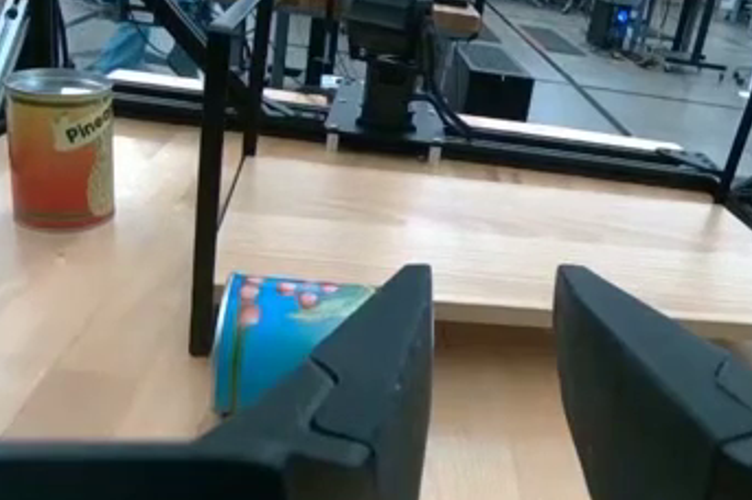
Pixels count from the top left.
(1) Am I, at my fingertips, closer than 20 centimetres to the can at (55, 97)? Answer in JSON.
Solution: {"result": false}
